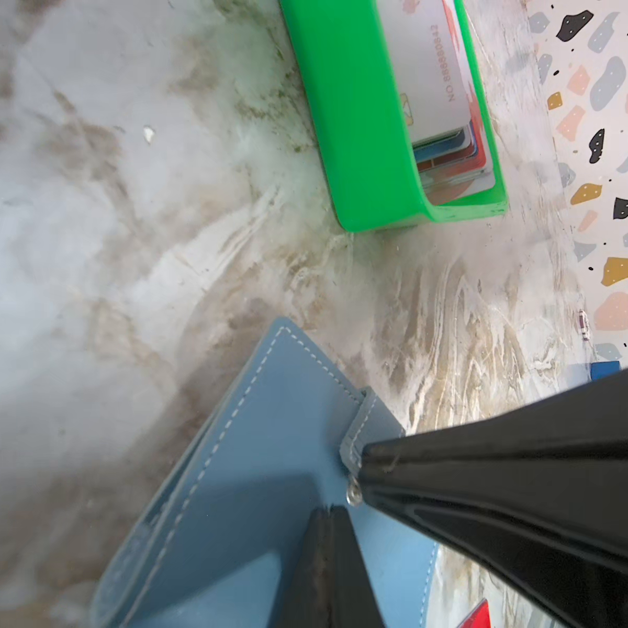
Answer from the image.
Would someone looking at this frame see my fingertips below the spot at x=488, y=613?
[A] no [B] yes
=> A
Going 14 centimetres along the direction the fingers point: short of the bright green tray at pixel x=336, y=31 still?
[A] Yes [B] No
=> B
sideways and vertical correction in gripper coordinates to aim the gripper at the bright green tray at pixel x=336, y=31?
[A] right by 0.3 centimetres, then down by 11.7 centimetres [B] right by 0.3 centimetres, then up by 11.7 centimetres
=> B
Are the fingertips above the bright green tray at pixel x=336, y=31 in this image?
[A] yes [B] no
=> B
